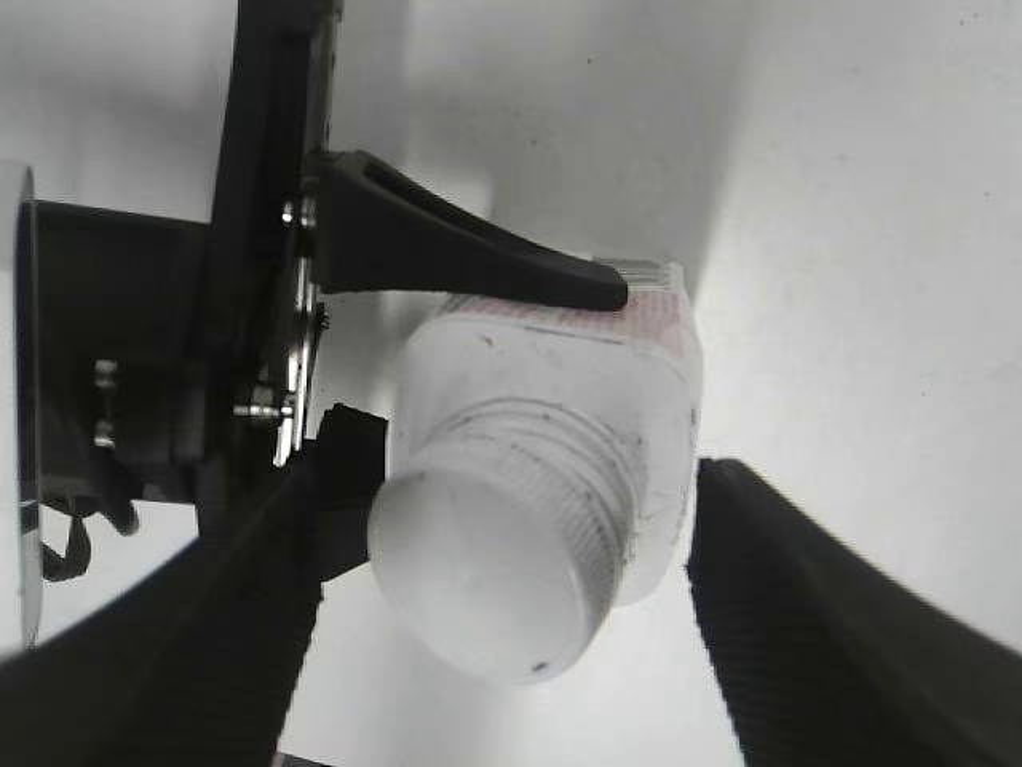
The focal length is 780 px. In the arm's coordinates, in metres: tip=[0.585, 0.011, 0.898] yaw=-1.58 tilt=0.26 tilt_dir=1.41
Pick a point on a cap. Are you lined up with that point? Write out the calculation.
Cap: at (497, 568)
Spot straight below the gripper: (507, 518)
Gap right in the picture ≈ 0.000 m
Gap up in the picture ≈ -0.005 m
Picture right, in the arm's axes = (cos(yaw), sin(yaw)) = (cos(-1.58), sin(-1.58)) = (-0.009, -1.000)
Picture up, in the arm's axes = (-sin(yaw), cos(yaw)) = (1.000, -0.009)
Move = gap right · picture right + gap up · picture up = 0.000 · (-0.009, -1.000) + (-0.005) · (1.000, -0.009) = (-0.005, 0.000) m
New position = tip + move = (0.585, 0.011) + (-0.005, 0.000) = (0.580, 0.011) m
Length of the move = √((-0.005)² + 0.000²) = 0.005 m
Lined up (within 0.02 m)? 0.005 < 0.02, so yes
